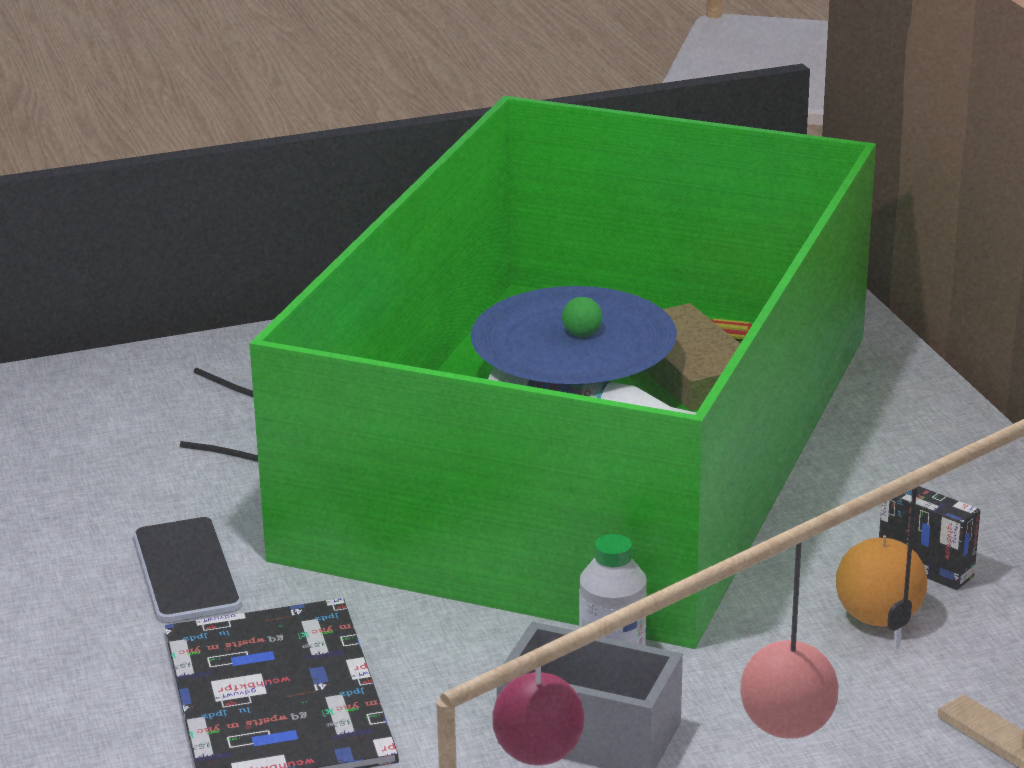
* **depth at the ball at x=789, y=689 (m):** 1.57
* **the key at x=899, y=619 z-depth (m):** 1.65
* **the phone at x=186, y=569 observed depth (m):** 2.07
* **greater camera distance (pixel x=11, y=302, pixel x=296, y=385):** pixel x=11, y=302
